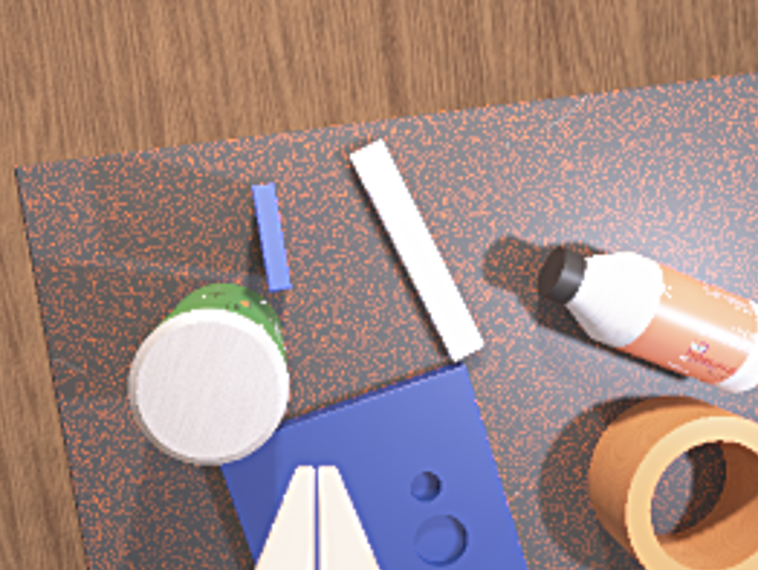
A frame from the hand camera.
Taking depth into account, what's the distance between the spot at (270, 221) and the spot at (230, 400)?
~3.4in.
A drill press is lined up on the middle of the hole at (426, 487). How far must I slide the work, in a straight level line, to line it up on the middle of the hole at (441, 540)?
~1.4in.
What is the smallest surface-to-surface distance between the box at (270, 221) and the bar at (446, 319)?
~1.9in.
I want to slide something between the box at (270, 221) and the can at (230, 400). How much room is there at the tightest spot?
~0.4in.
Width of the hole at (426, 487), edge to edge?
~0.7in.
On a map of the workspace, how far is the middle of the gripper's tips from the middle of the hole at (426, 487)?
~5.1in.
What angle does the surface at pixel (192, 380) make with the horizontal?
~0°.
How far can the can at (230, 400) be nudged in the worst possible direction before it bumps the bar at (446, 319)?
~3.1in.
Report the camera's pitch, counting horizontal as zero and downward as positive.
~80°.
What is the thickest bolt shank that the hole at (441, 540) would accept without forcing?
~1.3in.
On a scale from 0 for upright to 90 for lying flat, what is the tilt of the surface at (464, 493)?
~90°.
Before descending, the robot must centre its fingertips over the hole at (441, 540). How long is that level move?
~6.4in.
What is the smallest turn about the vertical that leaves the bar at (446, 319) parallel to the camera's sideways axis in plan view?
~63°.
